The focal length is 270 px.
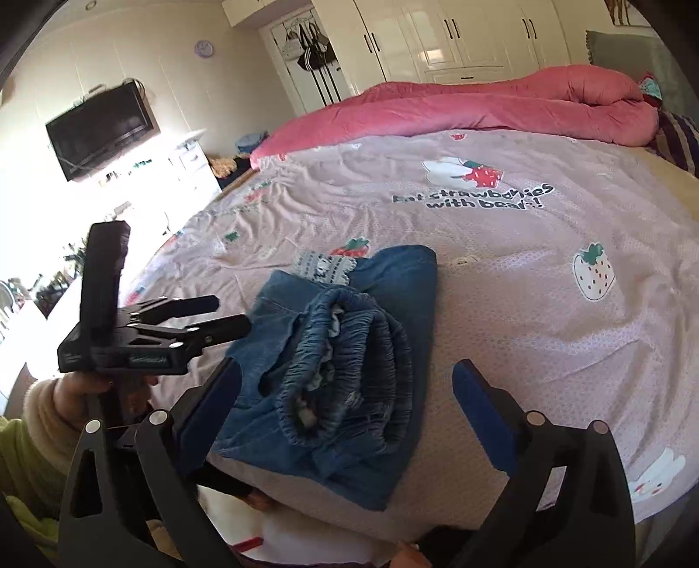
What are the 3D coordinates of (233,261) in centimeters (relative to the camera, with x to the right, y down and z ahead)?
(-20.4, -4.8, 45.1)

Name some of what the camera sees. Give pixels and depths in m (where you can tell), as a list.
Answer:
- gathered waistband (350, 375): 0.163 m
- wall television (100, 127)

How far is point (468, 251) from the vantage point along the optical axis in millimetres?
275

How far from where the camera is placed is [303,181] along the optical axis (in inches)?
24.82

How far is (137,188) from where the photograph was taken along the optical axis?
118.5 centimetres

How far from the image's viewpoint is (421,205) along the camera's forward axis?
0.38 m

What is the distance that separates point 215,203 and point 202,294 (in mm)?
559

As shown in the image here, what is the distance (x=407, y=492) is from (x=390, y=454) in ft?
0.10

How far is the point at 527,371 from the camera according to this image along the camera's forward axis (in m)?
0.15

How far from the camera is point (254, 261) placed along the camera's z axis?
1.380 ft

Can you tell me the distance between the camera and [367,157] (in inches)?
23.85

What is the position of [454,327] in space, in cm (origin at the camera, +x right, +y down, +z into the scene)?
(8.9, 3.2, 20.9)

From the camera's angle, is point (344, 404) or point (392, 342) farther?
point (392, 342)

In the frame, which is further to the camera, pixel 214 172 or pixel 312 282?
pixel 214 172

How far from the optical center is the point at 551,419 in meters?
0.12

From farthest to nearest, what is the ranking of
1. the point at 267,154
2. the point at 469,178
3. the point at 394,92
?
the point at 394,92 > the point at 267,154 > the point at 469,178

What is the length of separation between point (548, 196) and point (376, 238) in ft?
0.86

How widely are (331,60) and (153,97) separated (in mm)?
2140
